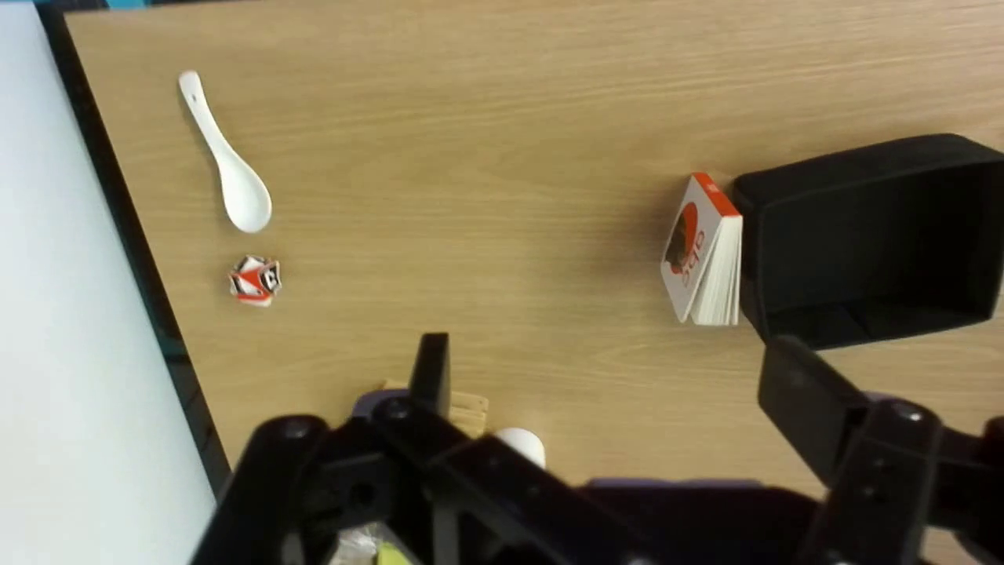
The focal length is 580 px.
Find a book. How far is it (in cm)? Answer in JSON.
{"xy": [702, 255], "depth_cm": 41.5}
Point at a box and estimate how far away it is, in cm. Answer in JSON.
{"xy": [871, 169], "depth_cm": 41.9}
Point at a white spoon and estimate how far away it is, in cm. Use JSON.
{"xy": [227, 161], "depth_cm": 51.3}
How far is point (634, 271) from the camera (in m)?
0.526
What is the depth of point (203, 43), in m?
0.474
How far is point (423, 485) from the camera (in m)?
0.099
